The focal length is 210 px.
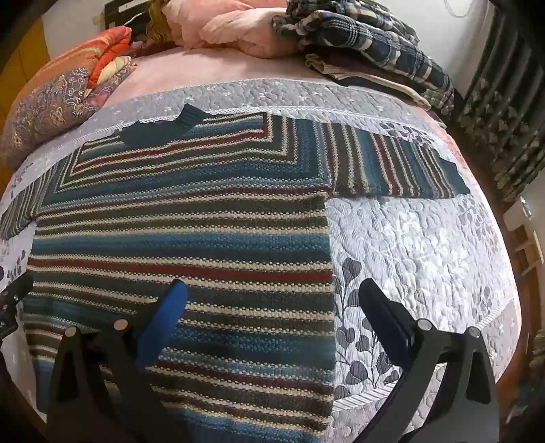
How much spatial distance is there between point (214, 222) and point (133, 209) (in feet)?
0.412

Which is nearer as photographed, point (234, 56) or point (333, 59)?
point (333, 59)

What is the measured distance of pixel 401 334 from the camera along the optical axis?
0.217ft

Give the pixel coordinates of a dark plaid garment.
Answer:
(368, 44)

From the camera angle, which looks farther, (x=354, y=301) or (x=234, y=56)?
(x=234, y=56)

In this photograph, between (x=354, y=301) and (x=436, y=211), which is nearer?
(x=354, y=301)

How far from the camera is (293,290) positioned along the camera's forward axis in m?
0.203

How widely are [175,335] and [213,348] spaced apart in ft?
0.136

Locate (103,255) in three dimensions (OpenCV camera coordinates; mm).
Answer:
(-221, 41, 202)

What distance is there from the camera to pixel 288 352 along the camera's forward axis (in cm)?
17.4

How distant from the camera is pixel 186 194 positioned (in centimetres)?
25.6

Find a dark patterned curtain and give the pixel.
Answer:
(503, 112)

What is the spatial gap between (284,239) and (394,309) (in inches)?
6.17

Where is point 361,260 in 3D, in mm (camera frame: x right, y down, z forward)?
(105, 44, 233)

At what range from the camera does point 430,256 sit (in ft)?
0.792

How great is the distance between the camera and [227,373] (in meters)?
0.161

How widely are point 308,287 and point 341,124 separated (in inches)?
11.71

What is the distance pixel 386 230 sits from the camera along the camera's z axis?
25.6 cm

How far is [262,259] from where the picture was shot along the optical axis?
0.713 feet
